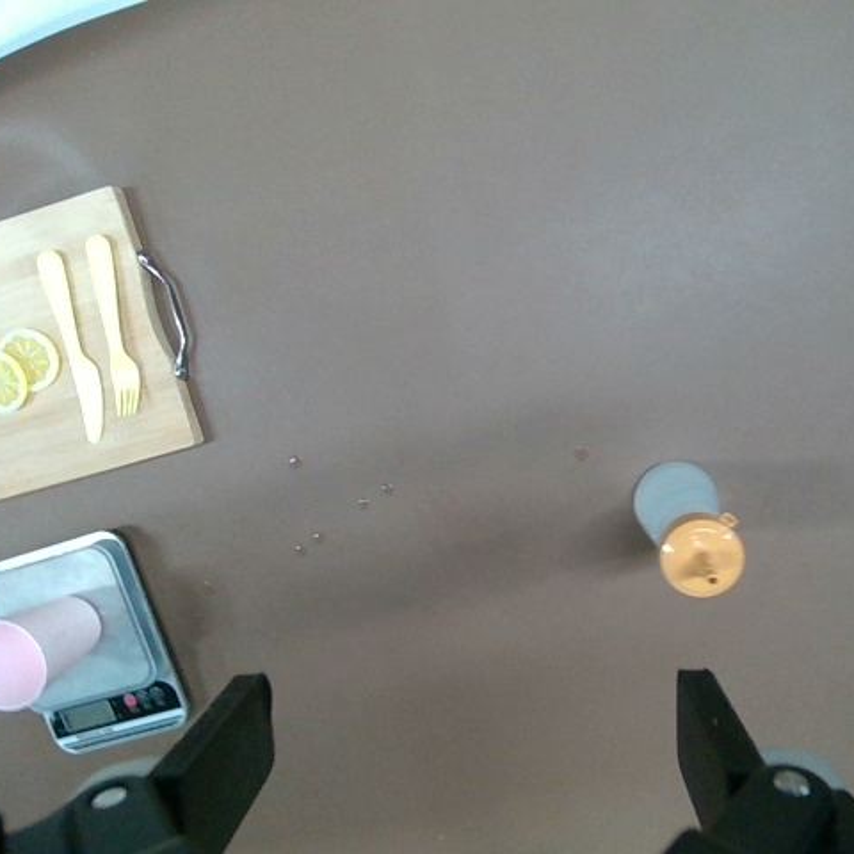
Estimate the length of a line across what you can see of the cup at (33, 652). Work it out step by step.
True span: about 6.2 cm
Edge pixels: (3, 618), (55, 676)
Span in the image = sqrt((55 - 3)^2 + (676 - 618)^2) = 78 px
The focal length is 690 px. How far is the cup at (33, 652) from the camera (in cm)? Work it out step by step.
Depth = focal length * true span / span in the image = 690 * 6.2 / 78 = 54.8 cm
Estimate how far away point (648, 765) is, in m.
0.64
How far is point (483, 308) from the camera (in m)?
0.59
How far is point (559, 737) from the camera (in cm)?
64.7
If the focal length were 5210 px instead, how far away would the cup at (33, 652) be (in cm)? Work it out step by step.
Depth = focal length * true span / span in the image = 5210 * 6.2 / 78 = 414.1 cm
